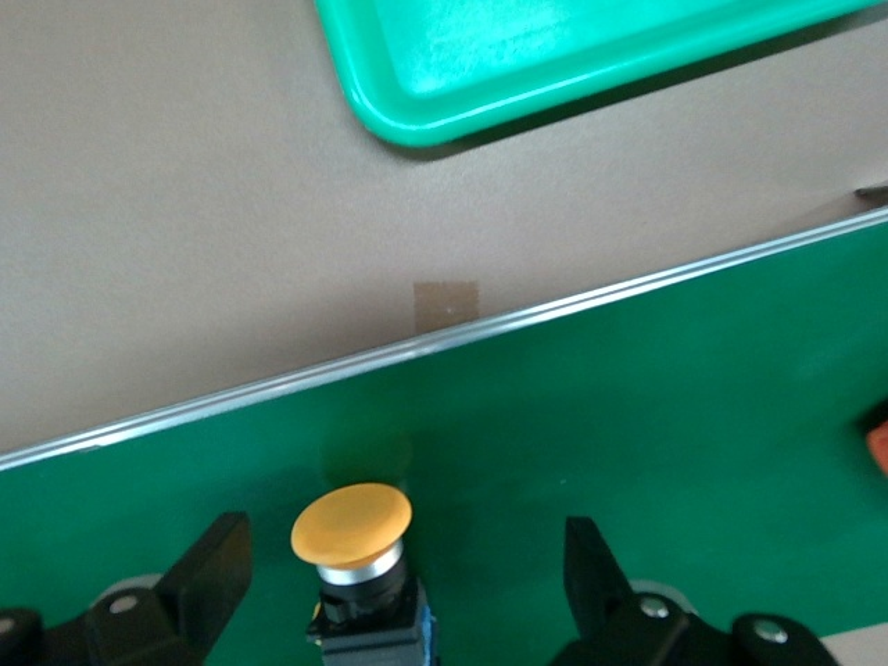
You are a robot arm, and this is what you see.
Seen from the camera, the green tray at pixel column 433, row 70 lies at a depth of 0.226 meters.
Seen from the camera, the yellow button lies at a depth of 0.170 meters.
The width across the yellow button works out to 0.037 meters.
